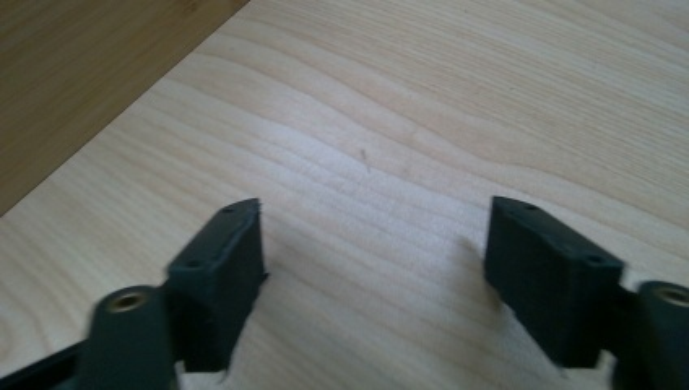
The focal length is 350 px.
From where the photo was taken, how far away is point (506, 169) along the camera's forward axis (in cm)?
12.1

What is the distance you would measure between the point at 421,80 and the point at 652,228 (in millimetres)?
92

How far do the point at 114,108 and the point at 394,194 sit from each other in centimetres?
10.6

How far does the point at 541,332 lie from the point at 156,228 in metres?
0.108

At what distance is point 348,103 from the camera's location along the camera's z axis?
13.4 centimetres

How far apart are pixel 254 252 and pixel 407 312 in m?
0.046

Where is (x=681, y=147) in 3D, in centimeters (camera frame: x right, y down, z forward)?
(12.0, -1.7, 12.4)

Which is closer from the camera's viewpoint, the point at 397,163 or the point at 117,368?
the point at 117,368

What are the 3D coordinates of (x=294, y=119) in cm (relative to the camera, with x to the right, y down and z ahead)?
(-1.8, -2.8, 13.1)

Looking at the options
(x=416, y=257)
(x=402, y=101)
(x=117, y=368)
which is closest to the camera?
(x=117, y=368)

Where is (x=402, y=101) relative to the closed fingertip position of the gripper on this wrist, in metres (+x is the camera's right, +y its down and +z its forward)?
(0.013, -0.042, 0.022)

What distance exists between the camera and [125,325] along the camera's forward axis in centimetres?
5.5

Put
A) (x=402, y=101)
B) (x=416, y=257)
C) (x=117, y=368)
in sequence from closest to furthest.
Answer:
(x=117, y=368), (x=416, y=257), (x=402, y=101)

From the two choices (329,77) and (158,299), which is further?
(329,77)

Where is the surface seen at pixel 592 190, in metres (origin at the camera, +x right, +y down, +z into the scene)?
(0.083, -0.001, 0.117)

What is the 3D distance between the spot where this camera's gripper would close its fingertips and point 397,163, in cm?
2.2

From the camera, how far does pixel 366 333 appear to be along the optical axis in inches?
3.80

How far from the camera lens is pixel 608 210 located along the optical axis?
0.113 meters

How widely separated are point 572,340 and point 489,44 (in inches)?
4.94

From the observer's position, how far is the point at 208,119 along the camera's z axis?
13.1 cm

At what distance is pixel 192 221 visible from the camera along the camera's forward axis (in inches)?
4.41

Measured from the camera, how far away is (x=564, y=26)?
0.504 ft

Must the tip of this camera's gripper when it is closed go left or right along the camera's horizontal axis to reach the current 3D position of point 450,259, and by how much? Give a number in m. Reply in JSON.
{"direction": "right", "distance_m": 0.023}

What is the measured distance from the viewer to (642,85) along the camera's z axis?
5.44 inches

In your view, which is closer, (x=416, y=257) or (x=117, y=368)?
(x=117, y=368)

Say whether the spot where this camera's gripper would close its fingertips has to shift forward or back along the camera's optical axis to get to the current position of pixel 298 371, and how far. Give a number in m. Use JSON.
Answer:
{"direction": "back", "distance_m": 0.020}

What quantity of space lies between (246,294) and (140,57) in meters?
0.103
